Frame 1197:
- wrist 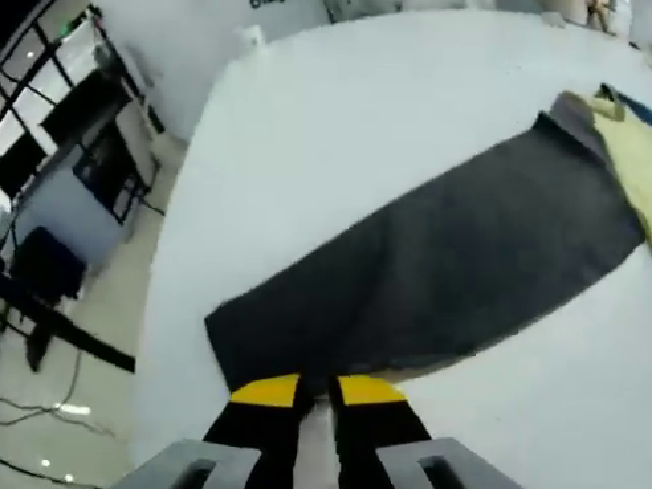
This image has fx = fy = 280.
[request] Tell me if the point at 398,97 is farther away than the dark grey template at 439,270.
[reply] Yes
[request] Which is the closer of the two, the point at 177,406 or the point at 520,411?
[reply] point at 520,411
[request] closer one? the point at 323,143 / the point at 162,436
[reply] point at 162,436
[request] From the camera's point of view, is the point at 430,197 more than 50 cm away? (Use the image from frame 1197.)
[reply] No
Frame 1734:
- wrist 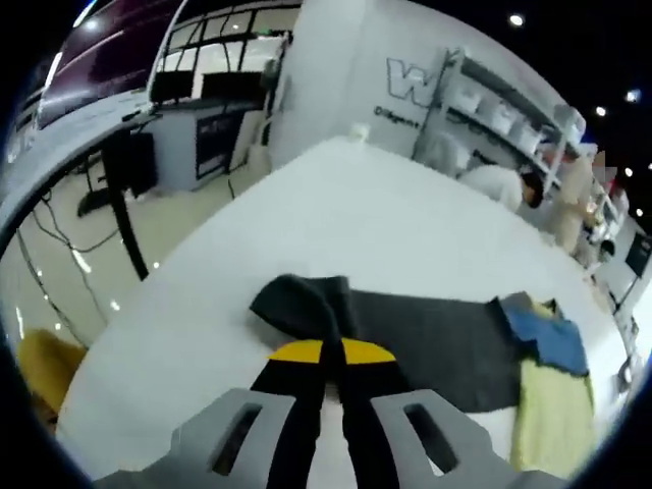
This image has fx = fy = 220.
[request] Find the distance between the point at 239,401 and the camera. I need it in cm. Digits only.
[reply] 5.3
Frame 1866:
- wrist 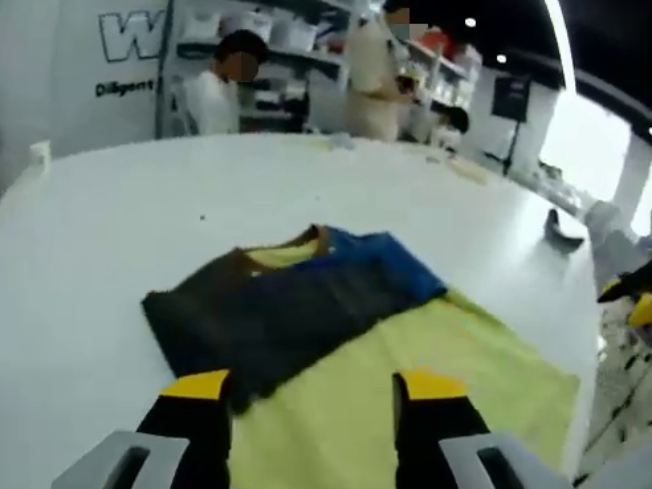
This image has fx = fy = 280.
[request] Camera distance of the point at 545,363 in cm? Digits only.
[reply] 14.3
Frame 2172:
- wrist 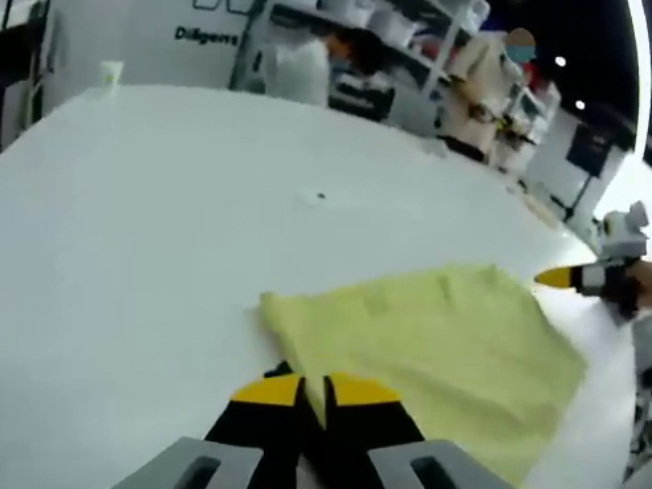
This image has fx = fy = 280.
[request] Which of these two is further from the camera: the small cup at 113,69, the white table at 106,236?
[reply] small cup
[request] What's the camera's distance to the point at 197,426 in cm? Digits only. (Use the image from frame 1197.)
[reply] 12.7
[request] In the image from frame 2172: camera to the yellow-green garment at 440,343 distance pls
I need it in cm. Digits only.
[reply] 20.7
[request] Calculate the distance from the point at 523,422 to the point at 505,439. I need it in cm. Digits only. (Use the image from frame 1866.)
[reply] 10.7
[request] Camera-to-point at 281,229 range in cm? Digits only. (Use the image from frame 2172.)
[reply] 27.5
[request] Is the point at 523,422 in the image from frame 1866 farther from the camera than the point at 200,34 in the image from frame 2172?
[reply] No
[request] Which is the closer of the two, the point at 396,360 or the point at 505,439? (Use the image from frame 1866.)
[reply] point at 505,439
